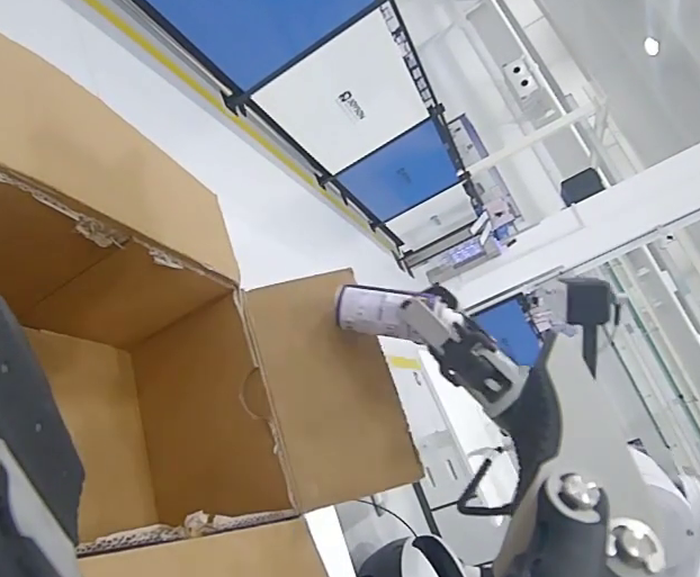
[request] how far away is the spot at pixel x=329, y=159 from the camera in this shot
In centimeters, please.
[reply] 411.2 cm
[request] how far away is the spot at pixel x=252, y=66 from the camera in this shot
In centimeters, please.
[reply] 302.8 cm
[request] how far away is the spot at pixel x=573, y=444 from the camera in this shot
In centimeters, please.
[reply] 9.3 cm
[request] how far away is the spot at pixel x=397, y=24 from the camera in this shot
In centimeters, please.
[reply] 317.5 cm
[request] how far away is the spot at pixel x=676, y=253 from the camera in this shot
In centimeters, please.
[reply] 648.8 cm
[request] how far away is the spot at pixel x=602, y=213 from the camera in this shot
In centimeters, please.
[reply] 561.2 cm
